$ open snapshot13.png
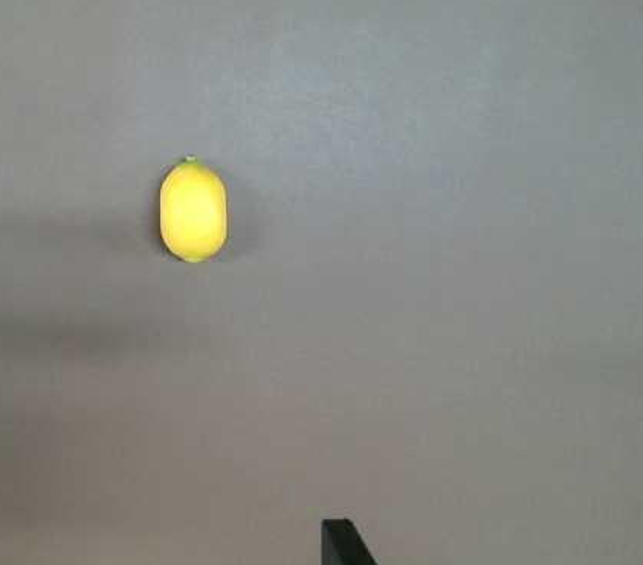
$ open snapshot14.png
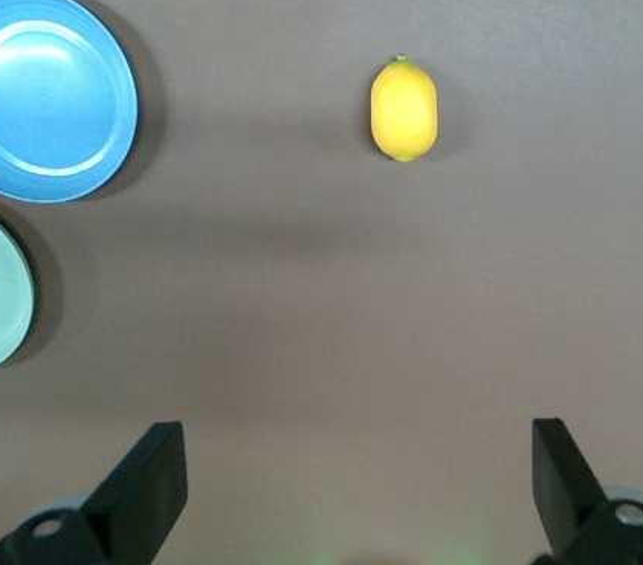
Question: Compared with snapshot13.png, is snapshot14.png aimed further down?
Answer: yes

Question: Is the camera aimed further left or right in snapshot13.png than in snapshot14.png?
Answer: right

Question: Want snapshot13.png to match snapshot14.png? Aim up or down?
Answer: down

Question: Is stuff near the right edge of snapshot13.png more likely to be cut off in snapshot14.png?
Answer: yes

